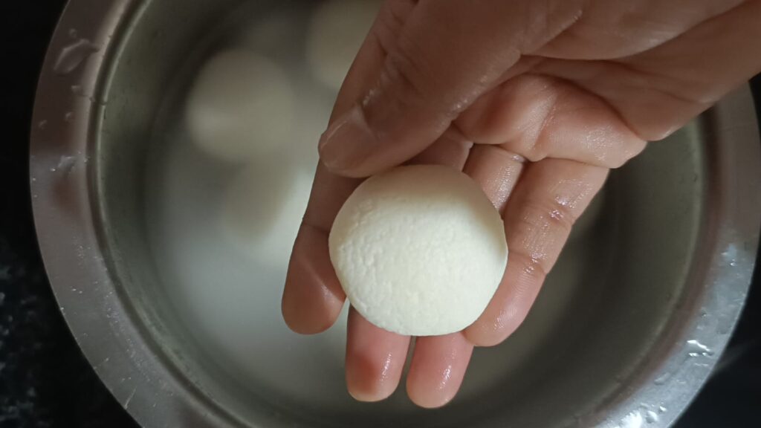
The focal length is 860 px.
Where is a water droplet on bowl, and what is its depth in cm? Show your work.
Location: (73, 56)
Endpoints: (53, 70), (92, 42)
Size in the image = √((92 − 53)² + (70 − 42)²) = 48 px
Actual size ≈ 1.4 cm
Distance from the camera = focal length × actual size / size in the image = 860 × 1.4 / 48 = 25.1 cm
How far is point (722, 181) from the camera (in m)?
0.28
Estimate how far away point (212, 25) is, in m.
0.33
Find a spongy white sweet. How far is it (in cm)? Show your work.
Location: (418, 250)
Endpoints: (335, 220), (501, 278)
Size in the image = √((501 − 335)² + (278 − 220)²) = 176 px
Actual size ≈ 4.8 cm
Distance from the camera = focal length × actual size / size in the image = 860 × 4.8 / 176 = 23.5 cm
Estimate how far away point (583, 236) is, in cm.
32.7
